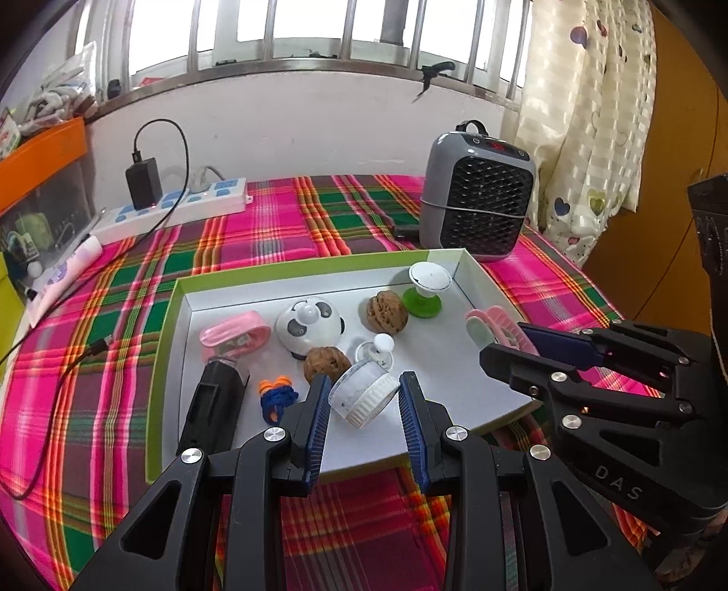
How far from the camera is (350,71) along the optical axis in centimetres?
36.8

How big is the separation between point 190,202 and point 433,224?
296 millimetres

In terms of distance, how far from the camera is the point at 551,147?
47.7cm

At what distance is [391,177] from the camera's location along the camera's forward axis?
18.25 inches

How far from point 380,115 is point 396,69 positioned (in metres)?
0.105

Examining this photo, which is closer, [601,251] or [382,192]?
[382,192]

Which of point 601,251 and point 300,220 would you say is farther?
point 601,251

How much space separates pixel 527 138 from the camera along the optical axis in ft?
1.571

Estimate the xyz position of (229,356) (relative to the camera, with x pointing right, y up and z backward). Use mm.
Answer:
(-85, -30, -160)

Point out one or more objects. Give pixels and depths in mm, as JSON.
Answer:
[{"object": "white ribbed lid", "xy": [366, 397], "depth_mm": 100}, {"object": "black box", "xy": [214, 404], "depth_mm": 126}, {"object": "panda-shaped toy", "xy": [310, 324], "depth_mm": 177}, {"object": "green-edged tray", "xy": [164, 345], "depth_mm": 137}]

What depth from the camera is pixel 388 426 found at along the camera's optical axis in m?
0.152

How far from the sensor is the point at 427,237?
26.2 centimetres

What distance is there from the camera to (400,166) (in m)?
0.528

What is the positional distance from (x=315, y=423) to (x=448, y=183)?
218 millimetres

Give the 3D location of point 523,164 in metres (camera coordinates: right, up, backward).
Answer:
(0.150, 0.136, -0.207)

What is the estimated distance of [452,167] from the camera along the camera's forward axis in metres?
0.209

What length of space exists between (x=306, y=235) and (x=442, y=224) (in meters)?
0.143

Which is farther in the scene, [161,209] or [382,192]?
[382,192]
